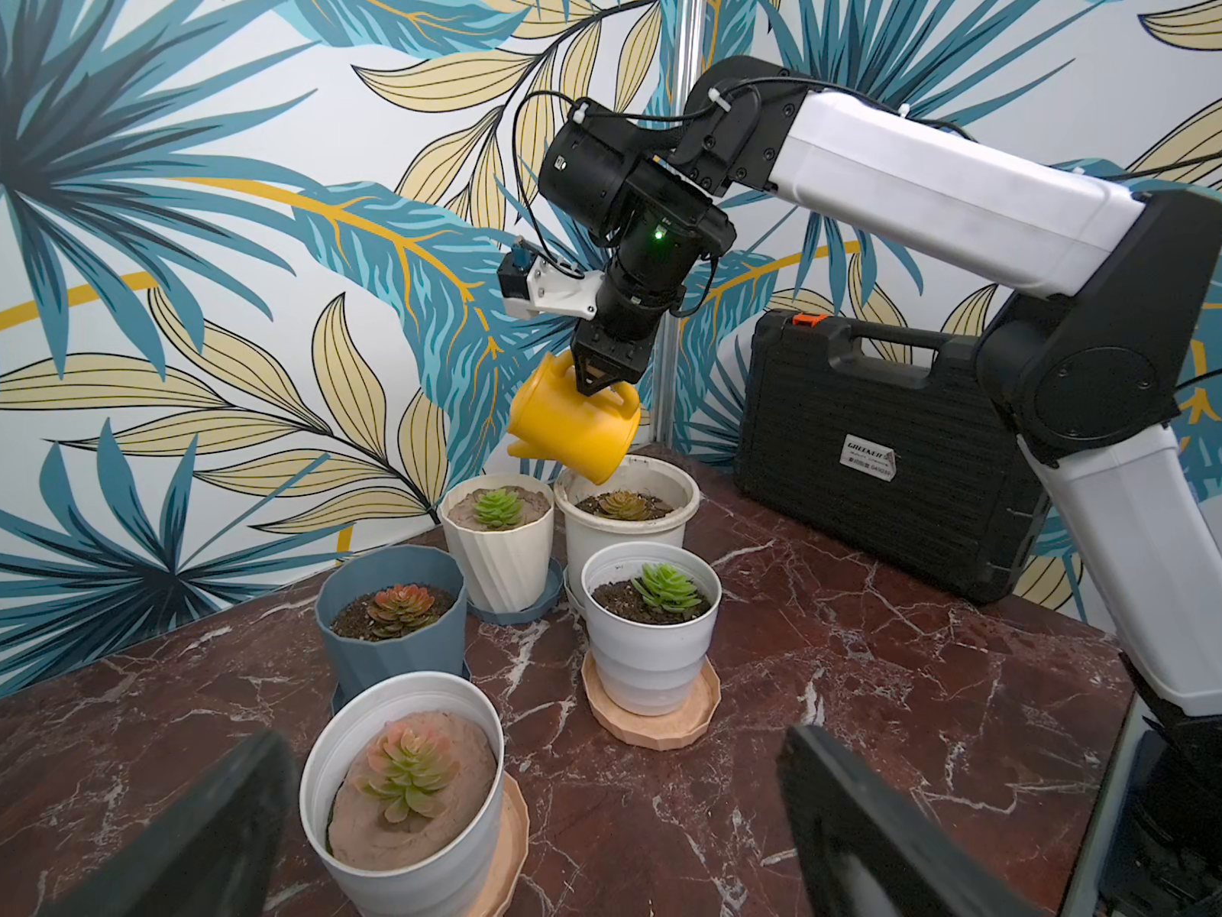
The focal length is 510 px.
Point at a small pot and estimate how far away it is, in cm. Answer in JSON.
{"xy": [650, 657], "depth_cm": 44.7}
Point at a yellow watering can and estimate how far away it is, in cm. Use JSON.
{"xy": [568, 428], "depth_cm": 53.0}
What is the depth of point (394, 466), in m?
0.77
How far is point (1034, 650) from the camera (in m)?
0.56
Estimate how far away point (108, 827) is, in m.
0.42
